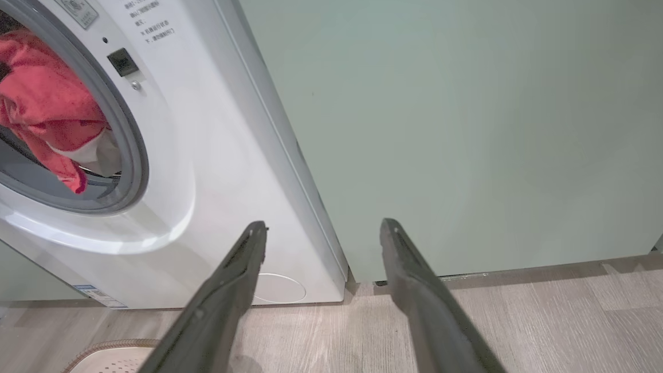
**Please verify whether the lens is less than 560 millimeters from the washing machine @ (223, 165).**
yes

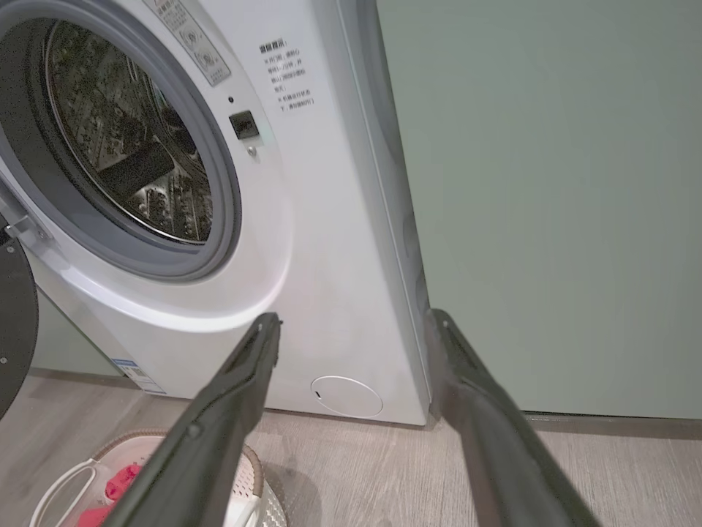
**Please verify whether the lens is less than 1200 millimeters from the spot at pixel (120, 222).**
yes

